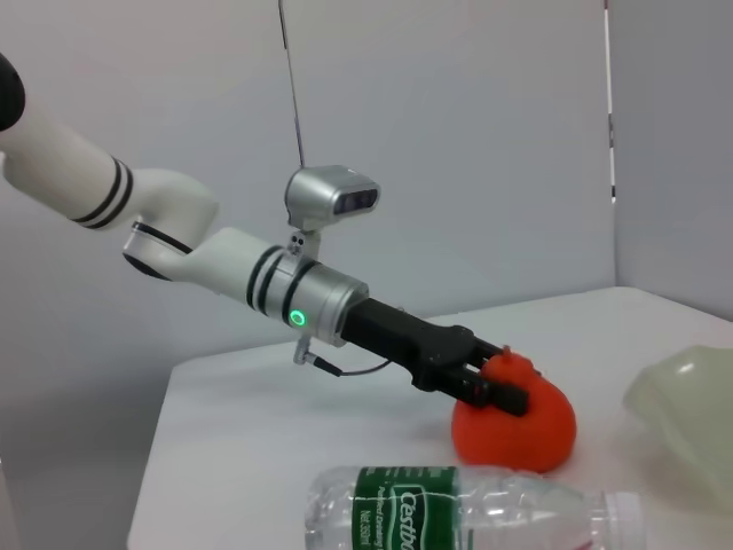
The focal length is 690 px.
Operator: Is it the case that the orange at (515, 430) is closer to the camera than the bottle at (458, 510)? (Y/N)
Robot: N
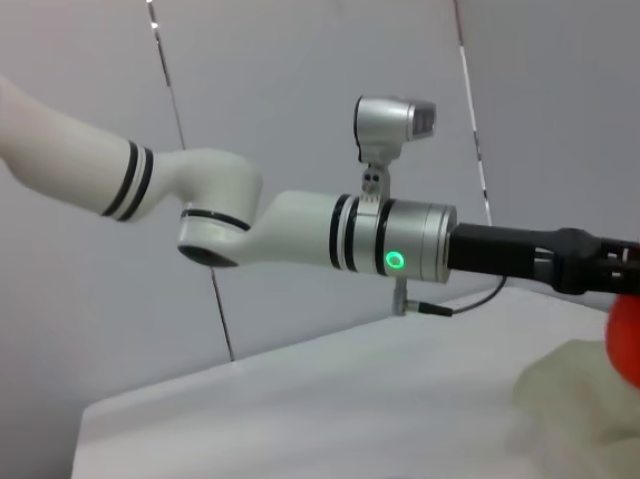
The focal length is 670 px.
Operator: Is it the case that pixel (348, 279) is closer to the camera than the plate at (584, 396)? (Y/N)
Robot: N
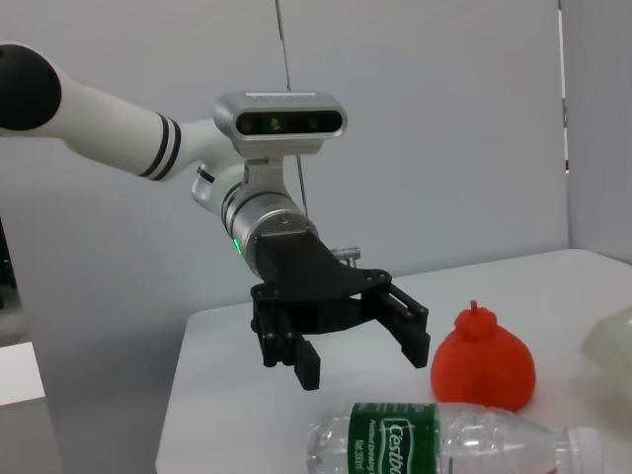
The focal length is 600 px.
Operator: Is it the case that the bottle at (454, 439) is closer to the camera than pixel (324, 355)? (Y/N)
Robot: Y
